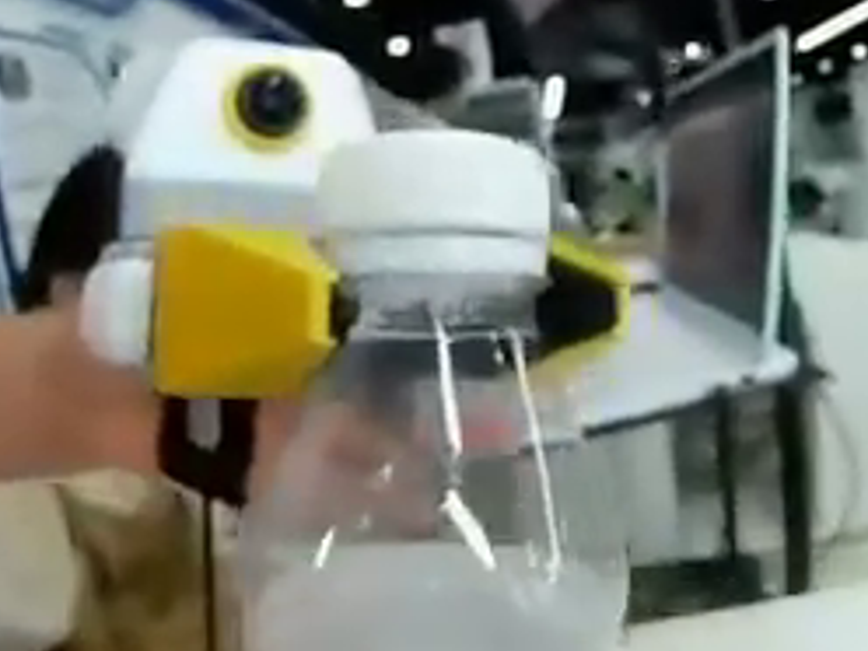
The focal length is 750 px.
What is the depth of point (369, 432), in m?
0.089
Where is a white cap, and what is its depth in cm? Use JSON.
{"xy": [418, 204], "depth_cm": 9.1}
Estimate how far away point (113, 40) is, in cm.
240.2
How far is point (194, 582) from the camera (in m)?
0.791
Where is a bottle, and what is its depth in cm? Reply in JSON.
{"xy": [432, 530], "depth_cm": 8.4}
